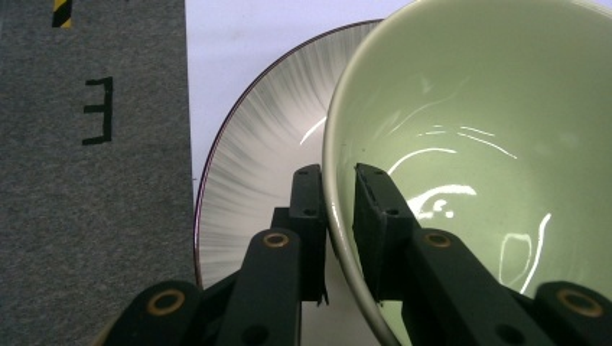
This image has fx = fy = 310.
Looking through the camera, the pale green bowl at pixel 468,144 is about 12.6 centimeters away.
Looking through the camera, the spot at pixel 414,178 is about 12.5 centimeters away.
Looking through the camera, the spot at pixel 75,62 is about 82.4 centimeters away.
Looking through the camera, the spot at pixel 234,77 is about 15.6 centimeters away.
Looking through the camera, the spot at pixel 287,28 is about 16.8 centimeters away.
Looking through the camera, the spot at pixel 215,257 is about 11.4 centimeters away.
